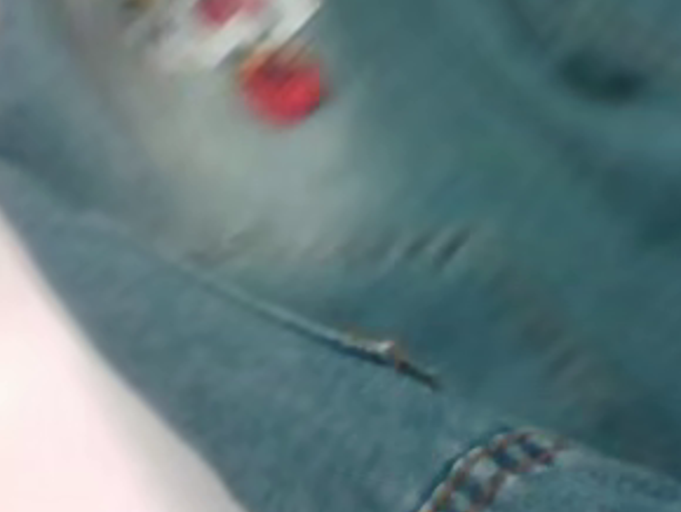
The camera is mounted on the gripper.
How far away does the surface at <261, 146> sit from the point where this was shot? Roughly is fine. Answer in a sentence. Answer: The distance from the camera to the surface at <261, 146> is 424 millimeters.
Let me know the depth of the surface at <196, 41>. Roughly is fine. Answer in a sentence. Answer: The distance from the camera to the surface at <196, 41> is 459 millimeters.
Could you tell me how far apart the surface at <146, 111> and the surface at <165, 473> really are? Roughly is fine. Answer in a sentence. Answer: distance from the surface at <146, 111> to the surface at <165, 473> is roughly 127 millimeters
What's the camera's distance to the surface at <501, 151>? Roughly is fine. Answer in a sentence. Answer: The surface at <501, 151> appears at a camera distance of 405 millimeters.
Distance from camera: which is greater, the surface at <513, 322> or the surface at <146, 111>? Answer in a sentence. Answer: When the surface at <513, 322> and the surface at <146, 111> are compared by camera distance, the farther is the surface at <146, 111>.
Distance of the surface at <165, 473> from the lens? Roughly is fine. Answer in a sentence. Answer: By my estimate, the surface at <165, 473> is 362 millimeters from the camera.
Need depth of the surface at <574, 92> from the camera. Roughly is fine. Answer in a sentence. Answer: Looking through the camera, the surface at <574, 92> is about 412 millimeters away.
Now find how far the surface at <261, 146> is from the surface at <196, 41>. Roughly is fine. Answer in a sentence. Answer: The Euclidean distance from the surface at <196, 41> to the surface at <261, 146> measures 56 millimeters.
